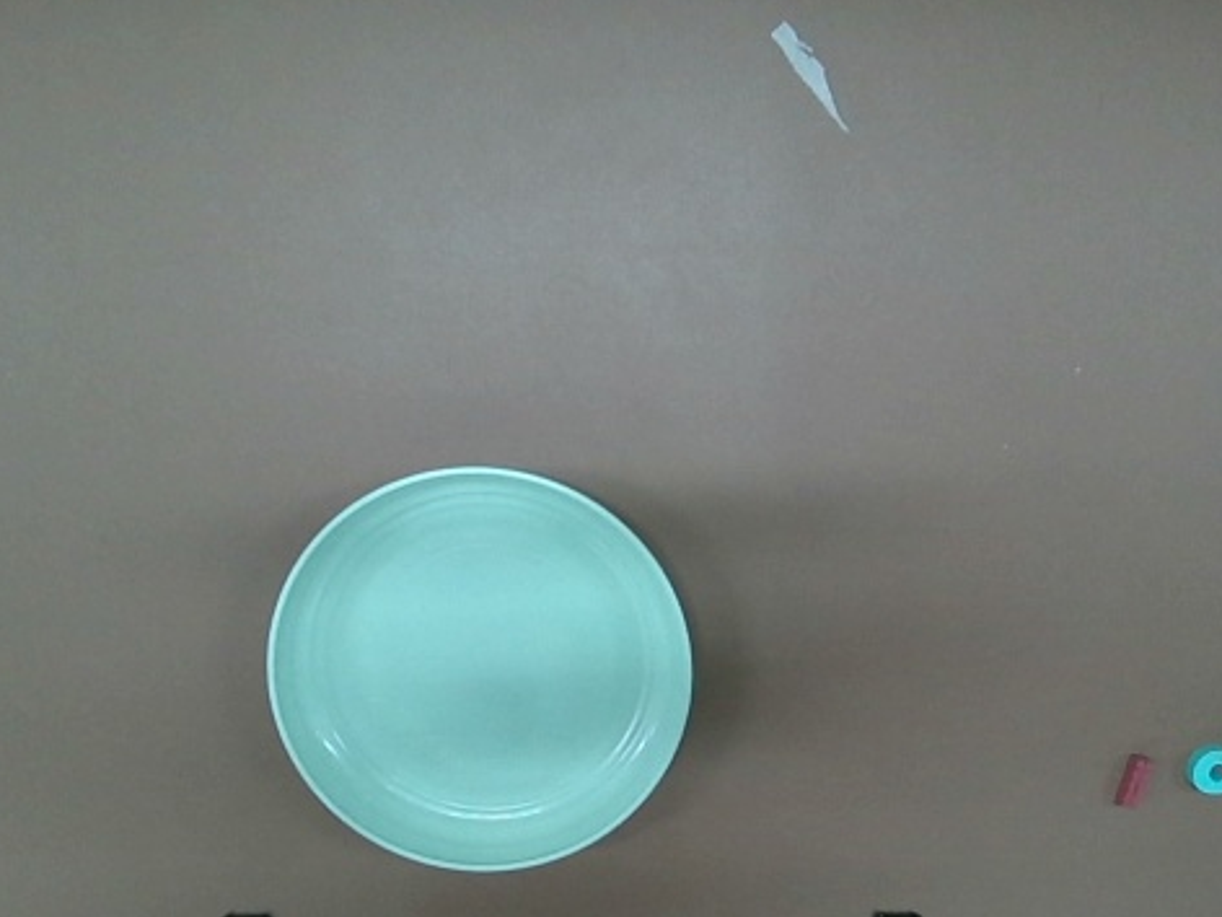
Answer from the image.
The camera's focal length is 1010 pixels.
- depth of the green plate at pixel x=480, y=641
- Maybe 19.2 inches.
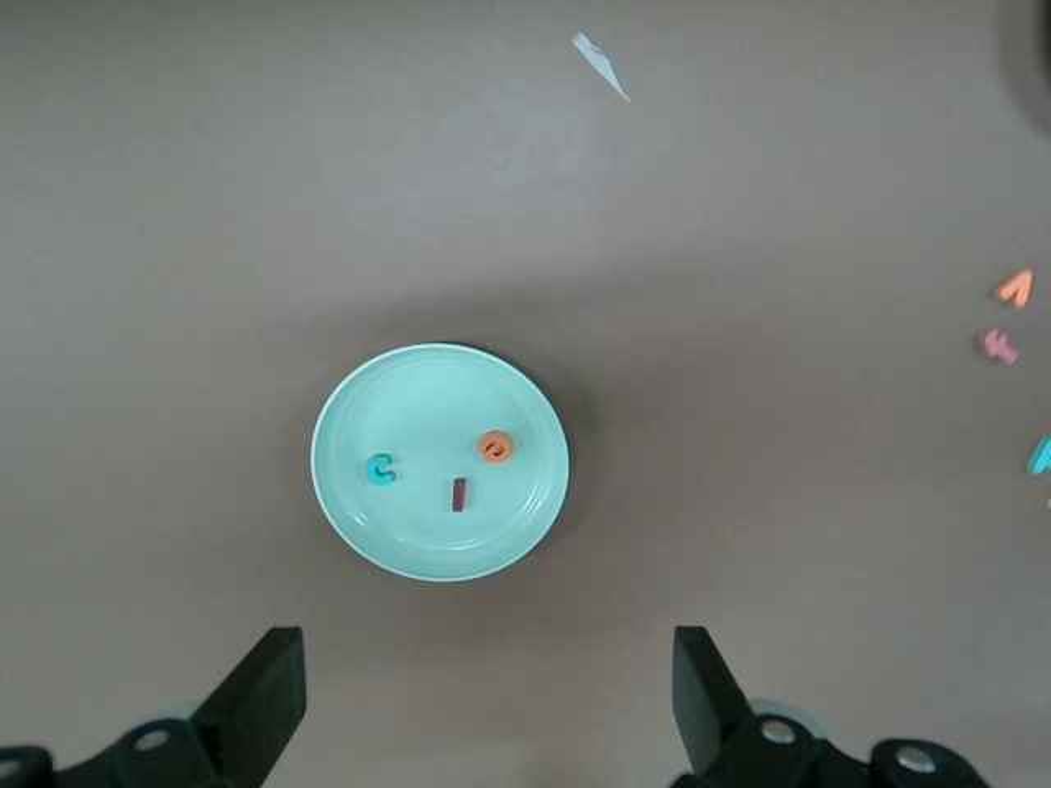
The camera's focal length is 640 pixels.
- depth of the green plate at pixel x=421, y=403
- Maybe 19.6 inches.
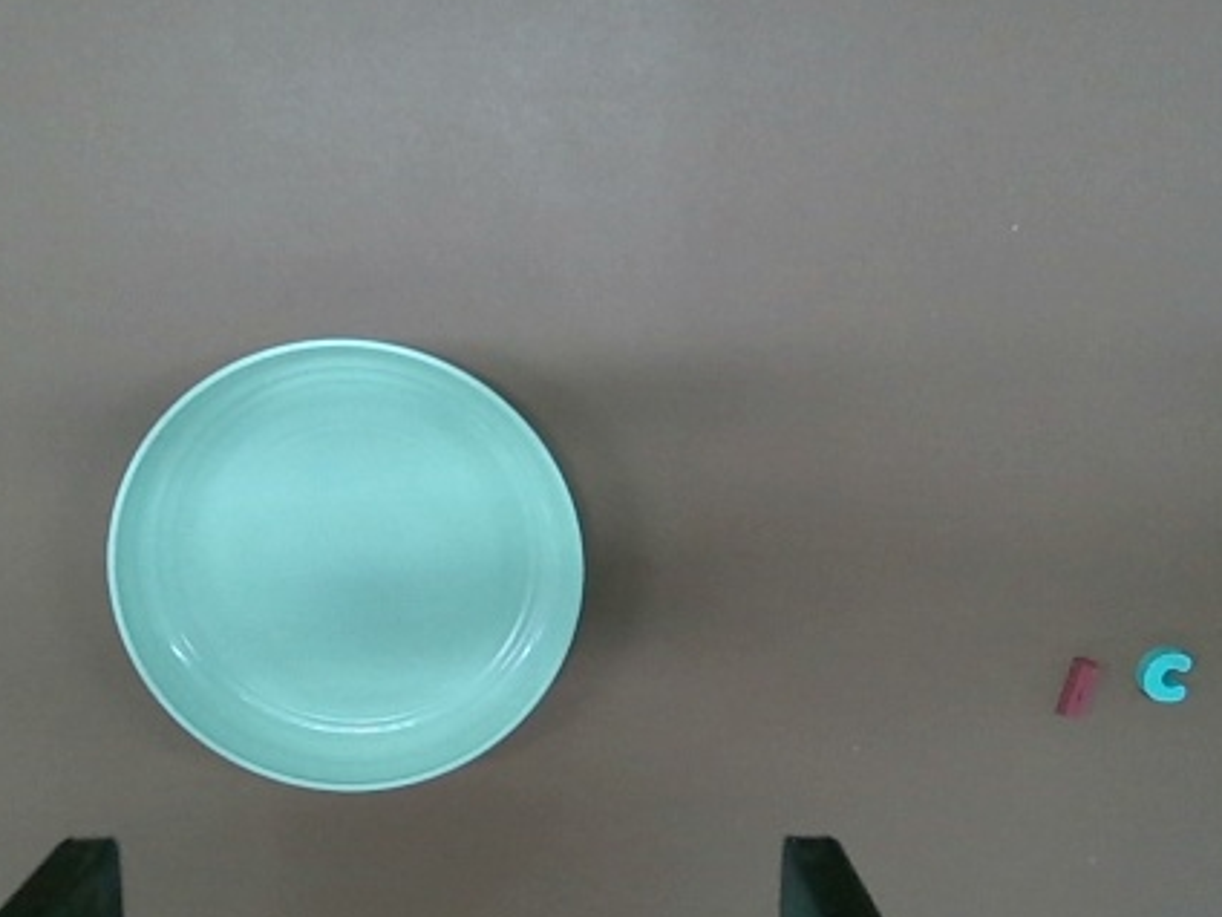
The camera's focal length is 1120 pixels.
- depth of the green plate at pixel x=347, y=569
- Maybe 19.2 inches.
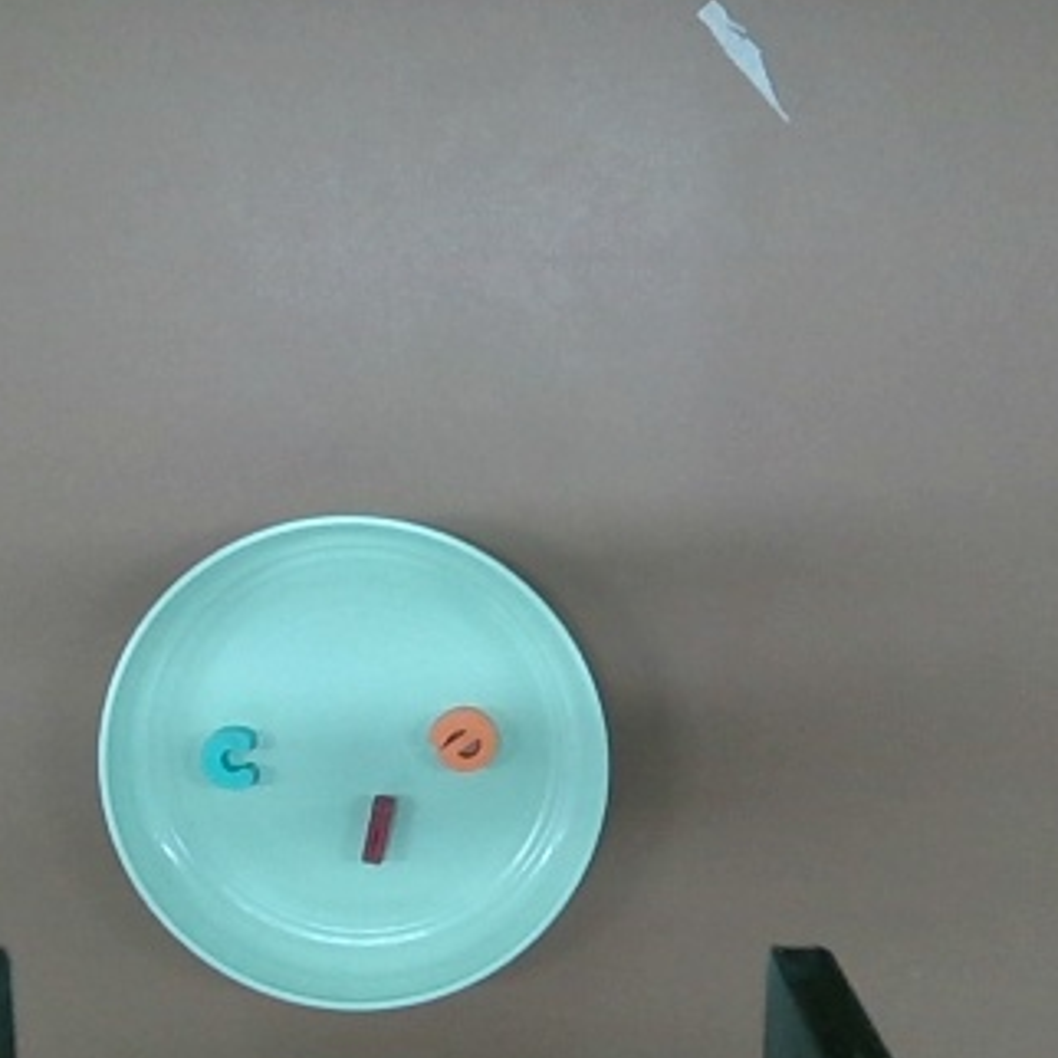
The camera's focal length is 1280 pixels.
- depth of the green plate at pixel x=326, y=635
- Maybe 20.0 inches.
